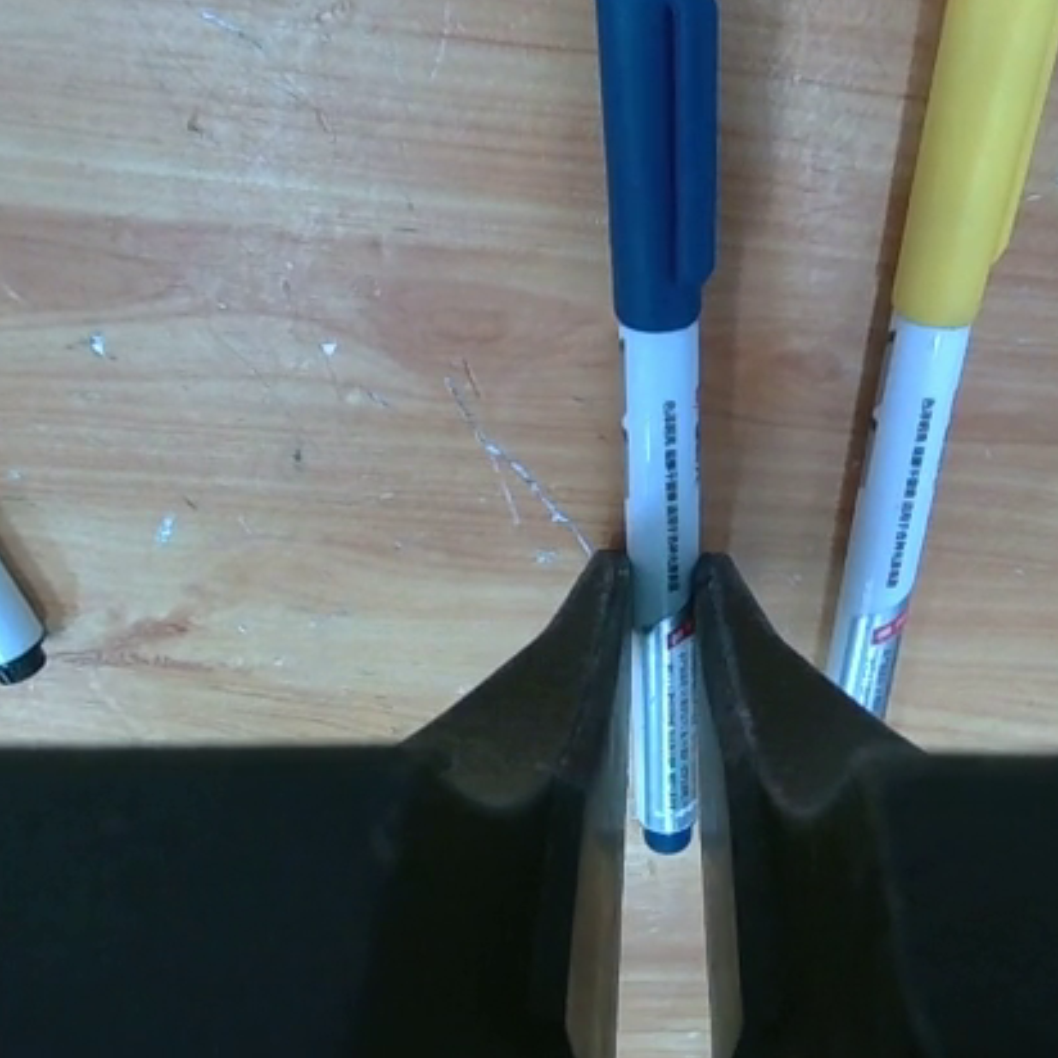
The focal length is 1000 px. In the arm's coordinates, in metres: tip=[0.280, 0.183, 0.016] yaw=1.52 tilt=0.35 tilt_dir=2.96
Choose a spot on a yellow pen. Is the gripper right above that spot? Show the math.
Yellow pen: at (1007, 6)
Going straight down, the gripper lands at: (629, 563)
Offset right in the image ~ 0.041 m
Offset up in the image ~ 0.079 m
Image right, in the arm's axes = (cos(yaw), sin(yaw)) = (cos(1.52), sin(1.52)) = (0.051, 0.999)
Image up, in the arm's axes = (-sin(yaw), cos(yaw)) = (-0.999, 0.051)
Move = offset right * image right + offset up * image up = 0.041 * (0.051, 0.999) + 0.079 * (-0.999, 0.051) = (-0.077, 0.045) m
Target = tip + move = (0.280, 0.183) + (-0.077, 0.045) = (0.203, 0.228) m
Distance to move = sqrt((-0.077)**2 + 0.045**2) = 0.089 m
Lined up (within 0.02 m)? 0.089 >= 0.02, so no
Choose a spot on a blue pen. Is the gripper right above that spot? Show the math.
Blue pen: at (656, 6)
Going straight down, the gripper lands at: (629, 563)
Offset right in the image ~ 0.004 m
Offset up in the image ~ 0.081 m
Image right, in the arm's axes = (cos(yaw), sin(yaw)) = (cos(1.52), sin(1.52)) = (0.051, 0.999)
Image up, in the arm's axes = (-sin(yaw), cos(yaw)) = (-0.999, 0.051)
Move = offset right * image right + offset up * image up = 0.004 * (0.051, 0.999) + 0.081 * (-0.999, 0.051) = (-0.081, 0.008) m
Target = tip + move = (0.280, 0.183) + (-0.081, 0.008) = (0.199, 0.191) m
Distance to move = sqrt((-0.081)**2 + 0.008**2) = 0.081 m
Lined up (within 0.02 m)? 0.081 >= 0.02, so no
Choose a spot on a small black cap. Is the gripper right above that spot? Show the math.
Small black cap: at (32, 661)
Going straight down, the gripper lands at: (629, 563)
Offset right in the image ~ -0.089 m
Offset up in the image ~ -0.010 m
Image right, in the arm's axes = (cos(yaw), sin(yaw)) = (cos(1.52), sin(1.52)) = (0.051, 0.999)
Image up, in the arm's axes = (-sin(yaw), cos(yaw)) = (-0.999, 0.051)
Move = offset right * image right + offset up * image up = -0.089 * (0.051, 0.999) + (-0.010) * (-0.999, 0.051) = (0.005, -0.089) m
Target = tip + move = (0.280, 0.183) + (0.005, -0.089) = (0.285, 0.094) m
Distance to move = sqrt(0.005**2 + (-0.089)**2) = 0.089 m
Lined up (within 0.02 m)? 0.089 >= 0.02, so no
